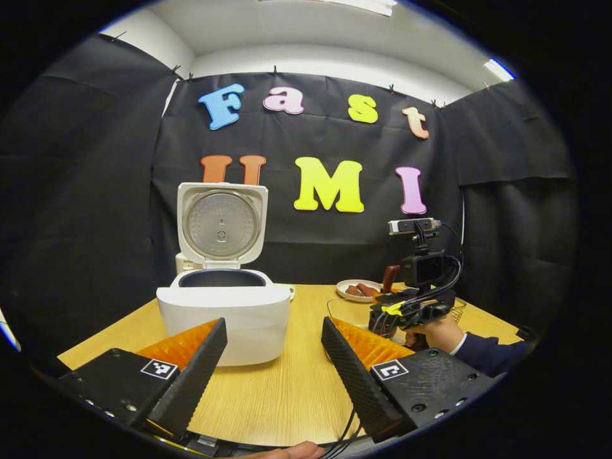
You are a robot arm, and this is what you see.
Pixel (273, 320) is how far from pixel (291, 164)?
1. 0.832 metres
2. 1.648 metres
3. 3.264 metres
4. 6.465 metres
1
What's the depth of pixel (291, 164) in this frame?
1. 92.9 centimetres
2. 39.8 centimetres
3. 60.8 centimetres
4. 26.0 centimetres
1
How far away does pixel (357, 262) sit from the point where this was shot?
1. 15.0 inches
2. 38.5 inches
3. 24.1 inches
2
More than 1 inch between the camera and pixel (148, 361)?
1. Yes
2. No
1
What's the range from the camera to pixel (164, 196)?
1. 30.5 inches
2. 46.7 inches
1
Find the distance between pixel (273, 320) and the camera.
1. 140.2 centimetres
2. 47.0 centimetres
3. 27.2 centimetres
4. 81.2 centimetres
3
